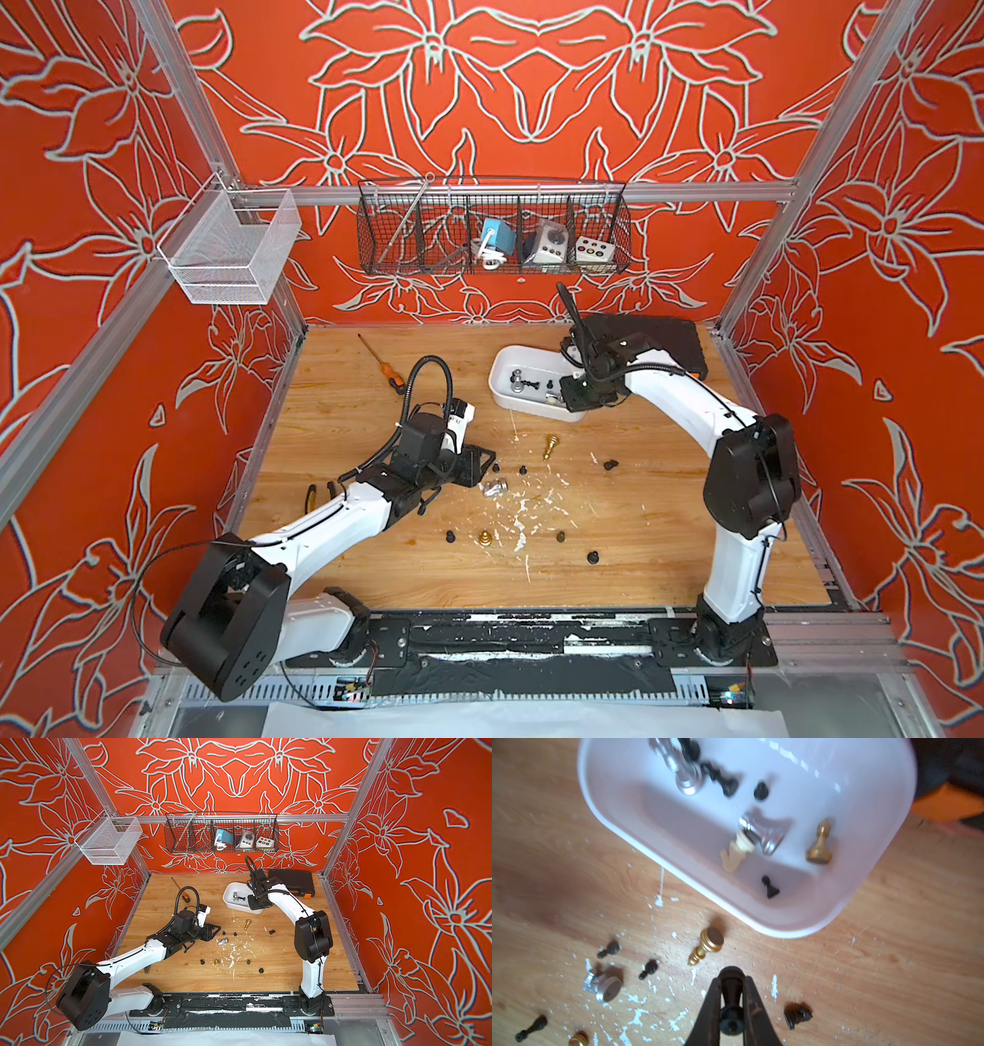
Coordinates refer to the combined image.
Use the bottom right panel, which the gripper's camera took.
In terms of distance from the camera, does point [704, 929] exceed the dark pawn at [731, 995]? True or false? true
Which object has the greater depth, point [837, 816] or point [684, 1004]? Of the pair point [837, 816] and point [684, 1004], the one farther out is point [684, 1004].
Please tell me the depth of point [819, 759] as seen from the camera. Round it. Seen from the camera, point [819, 759] lies at a depth of 18cm.
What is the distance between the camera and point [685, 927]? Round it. The camera depth at point [685, 927] is 22cm.
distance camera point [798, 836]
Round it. From the viewpoint of this photo, point [798, 836] is 19cm away.
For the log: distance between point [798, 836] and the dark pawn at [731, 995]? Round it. Point [798, 836] and the dark pawn at [731, 995] are 16cm apart.
